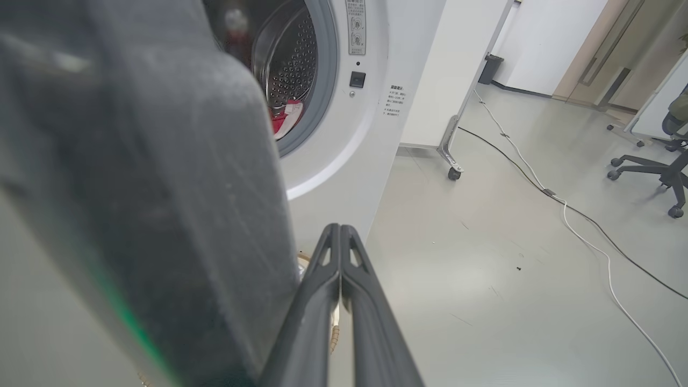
Please tell me the depth of the spot at (389, 260) as seen from the camera. Measure in centimeters.
72.5 centimetres
Work out how far the spot at (478, 26) is from the camera's viewpoint. Measure in centimeters.
86.2 centimetres
how far away is the spot at (461, 98) from the camera in this shot
Measure in centimeters.
104.7 centimetres
